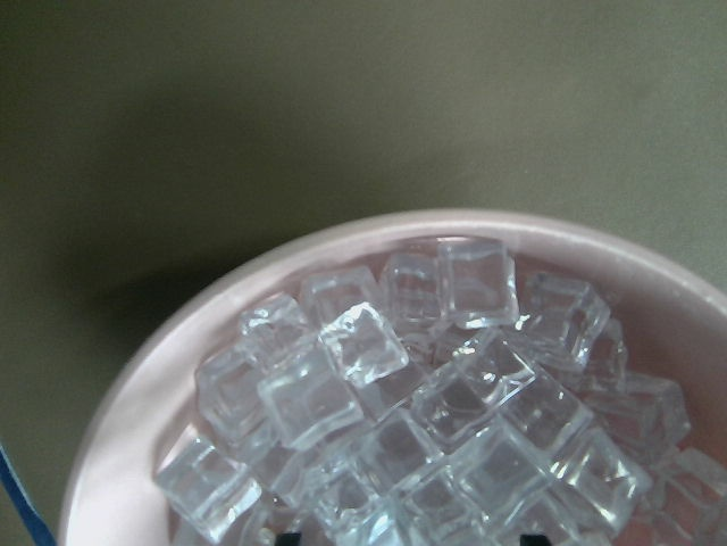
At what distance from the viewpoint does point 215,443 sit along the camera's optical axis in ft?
0.574

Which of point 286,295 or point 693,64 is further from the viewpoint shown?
point 693,64

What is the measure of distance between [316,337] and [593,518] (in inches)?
4.16

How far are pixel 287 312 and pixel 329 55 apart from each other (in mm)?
103

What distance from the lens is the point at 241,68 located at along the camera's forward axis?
20.3cm

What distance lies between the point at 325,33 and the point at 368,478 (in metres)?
0.161

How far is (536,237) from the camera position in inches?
4.83

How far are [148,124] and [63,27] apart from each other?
0.048m

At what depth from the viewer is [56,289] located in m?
0.223

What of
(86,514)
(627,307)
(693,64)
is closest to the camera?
(86,514)

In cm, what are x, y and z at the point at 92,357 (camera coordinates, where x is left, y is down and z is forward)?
(11.8, 3.8, 22.8)

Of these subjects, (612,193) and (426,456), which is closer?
(426,456)

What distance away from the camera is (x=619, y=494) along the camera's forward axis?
0.166m

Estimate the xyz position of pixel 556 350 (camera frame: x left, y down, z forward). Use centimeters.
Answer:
(-6.0, 2.5, 16.4)

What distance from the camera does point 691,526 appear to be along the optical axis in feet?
0.533

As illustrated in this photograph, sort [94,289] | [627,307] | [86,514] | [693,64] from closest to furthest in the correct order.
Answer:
[86,514], [627,307], [693,64], [94,289]

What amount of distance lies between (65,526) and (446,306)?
0.382 ft

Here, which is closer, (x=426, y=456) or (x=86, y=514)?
(x=86, y=514)

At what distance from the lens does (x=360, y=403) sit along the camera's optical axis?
16.4 centimetres

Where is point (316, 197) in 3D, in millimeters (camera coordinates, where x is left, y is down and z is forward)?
(20, -30, 211)

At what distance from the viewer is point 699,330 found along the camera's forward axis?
133 millimetres

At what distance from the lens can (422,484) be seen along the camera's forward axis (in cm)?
16.8

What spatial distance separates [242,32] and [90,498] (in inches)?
6.53
